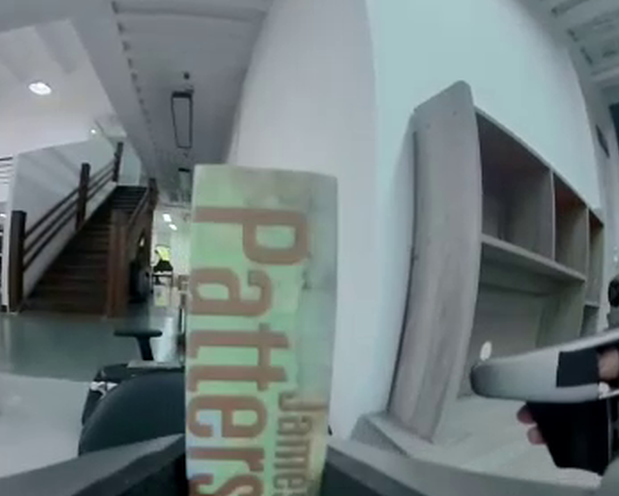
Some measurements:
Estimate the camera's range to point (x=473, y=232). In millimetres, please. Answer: Approximately 389 mm.
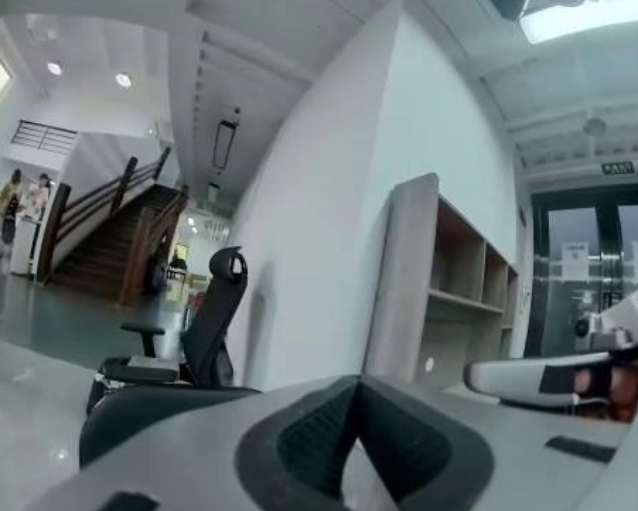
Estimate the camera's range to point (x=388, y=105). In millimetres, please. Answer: Approximately 529 mm.
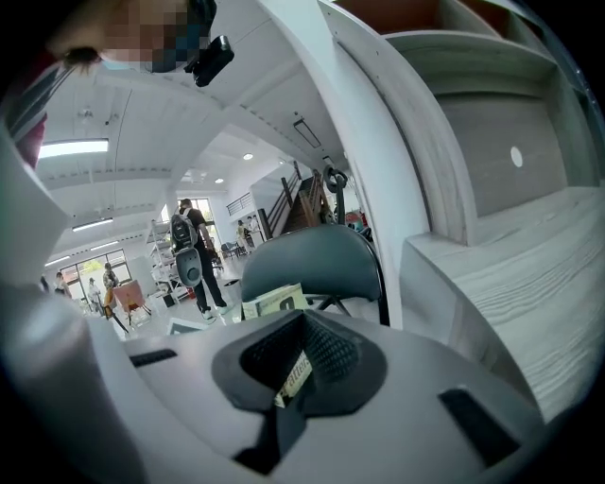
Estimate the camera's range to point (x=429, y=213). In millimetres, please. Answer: Approximately 219 mm.
